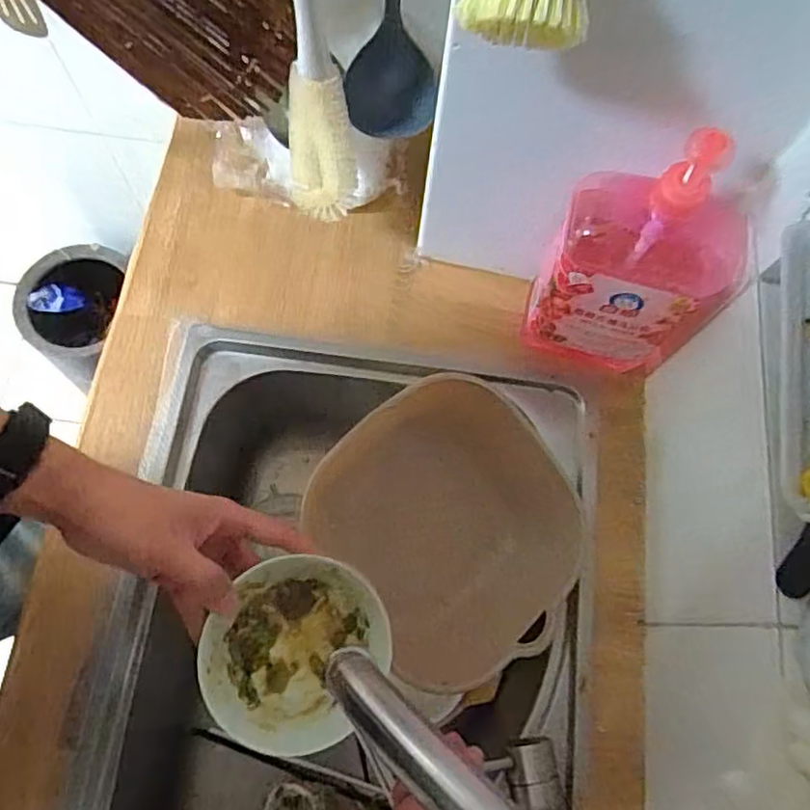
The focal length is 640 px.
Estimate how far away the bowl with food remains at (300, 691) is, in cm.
43.4
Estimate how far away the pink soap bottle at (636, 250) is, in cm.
55.8
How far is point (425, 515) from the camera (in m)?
0.572
